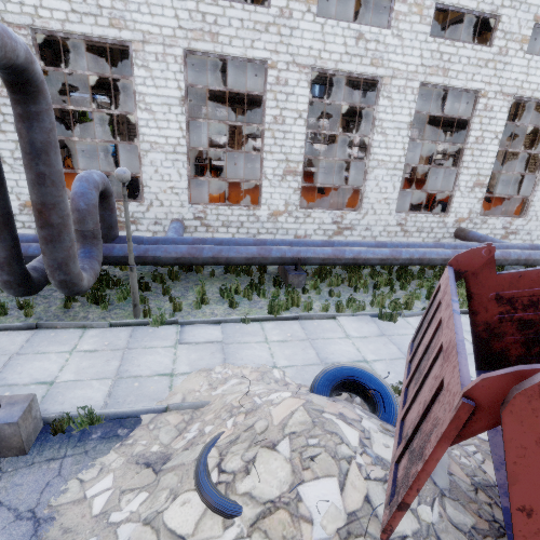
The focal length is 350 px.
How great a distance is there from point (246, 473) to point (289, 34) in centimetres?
1386

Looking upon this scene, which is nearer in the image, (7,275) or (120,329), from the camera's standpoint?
(7,275)

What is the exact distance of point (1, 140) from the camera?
12250 mm

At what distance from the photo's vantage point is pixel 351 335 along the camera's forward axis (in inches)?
326

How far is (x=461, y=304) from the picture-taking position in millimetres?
9928

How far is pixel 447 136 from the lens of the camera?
160 feet

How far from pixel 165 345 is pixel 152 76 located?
31.7 ft

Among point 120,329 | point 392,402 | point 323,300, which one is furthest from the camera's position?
point 323,300

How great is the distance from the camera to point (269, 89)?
13159 mm

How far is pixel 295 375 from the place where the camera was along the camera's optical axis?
6651mm

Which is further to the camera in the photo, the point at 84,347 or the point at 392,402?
the point at 84,347

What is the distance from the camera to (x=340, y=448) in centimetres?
375

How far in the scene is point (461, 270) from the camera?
4348mm

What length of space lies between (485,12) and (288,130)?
28.6 ft

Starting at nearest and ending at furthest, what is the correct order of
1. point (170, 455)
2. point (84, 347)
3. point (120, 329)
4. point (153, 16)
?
1. point (170, 455)
2. point (84, 347)
3. point (120, 329)
4. point (153, 16)

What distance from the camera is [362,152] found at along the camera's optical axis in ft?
173

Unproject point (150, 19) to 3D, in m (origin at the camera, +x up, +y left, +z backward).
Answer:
(7.95, 3.79, -11.93)

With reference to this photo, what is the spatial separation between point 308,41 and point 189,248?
8798 millimetres

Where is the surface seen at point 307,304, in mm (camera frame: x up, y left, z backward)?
(-975, -1038, -9400)

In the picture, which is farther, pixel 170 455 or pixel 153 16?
pixel 153 16

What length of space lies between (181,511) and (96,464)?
168 cm

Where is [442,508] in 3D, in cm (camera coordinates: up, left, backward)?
(-278, -200, -373)

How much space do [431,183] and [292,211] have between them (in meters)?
21.5
